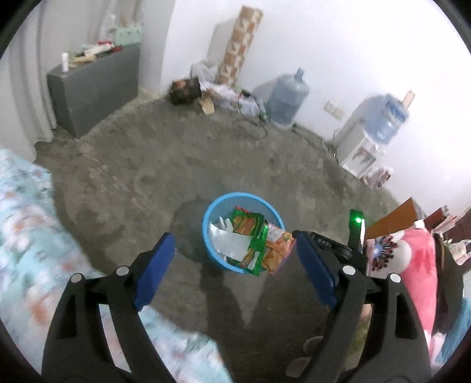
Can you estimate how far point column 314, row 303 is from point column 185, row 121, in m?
about 1.21 m

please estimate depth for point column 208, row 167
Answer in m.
about 0.88 m

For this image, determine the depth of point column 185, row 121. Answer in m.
about 1.04 m

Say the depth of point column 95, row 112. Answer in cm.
about 75 cm

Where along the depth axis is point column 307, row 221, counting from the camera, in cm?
about 88 cm

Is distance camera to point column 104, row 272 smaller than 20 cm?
no

